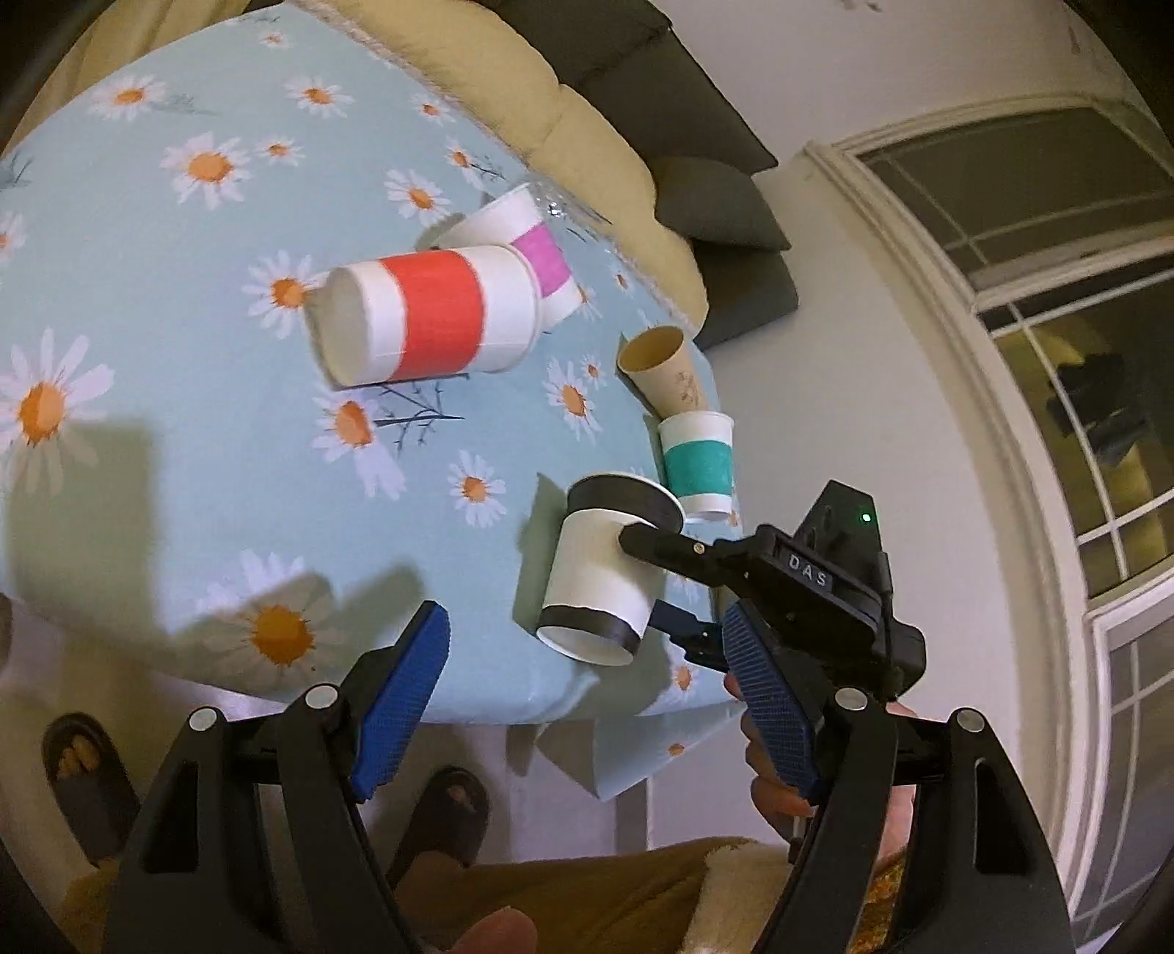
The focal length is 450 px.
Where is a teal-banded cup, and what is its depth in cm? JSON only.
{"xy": [695, 439], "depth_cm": 39.9}
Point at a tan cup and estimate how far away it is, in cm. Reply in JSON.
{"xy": [658, 362], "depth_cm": 42.9}
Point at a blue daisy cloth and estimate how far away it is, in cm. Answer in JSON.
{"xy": [226, 514], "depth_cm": 12.7}
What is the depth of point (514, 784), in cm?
64.6
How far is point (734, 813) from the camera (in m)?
0.68
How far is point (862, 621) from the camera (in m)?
0.17
